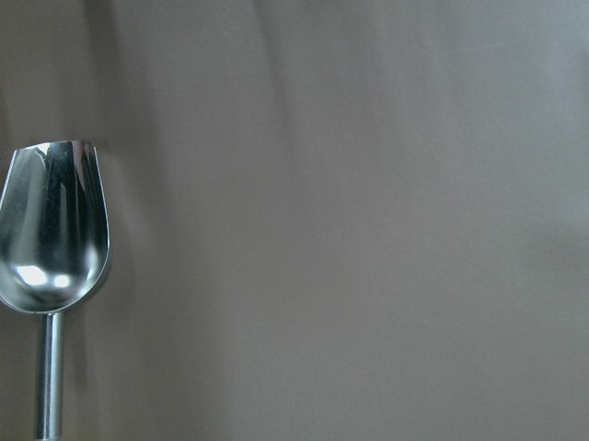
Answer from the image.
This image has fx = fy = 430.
From the viewpoint of this photo, the spot at (70,142) is 365 millimetres away.
A straight line from the spot at (184,401) to the spot at (35,345) would be 139 millimetres long.
The spot at (184,401) appears at a camera distance of 369 millimetres.
The photo places the spot at (282,231) at a depth of 374 millimetres.
The z-distance from the camera to the spot at (110,133) is 376 millimetres.
The spot at (320,79) has a depth from the camera of 378 millimetres.
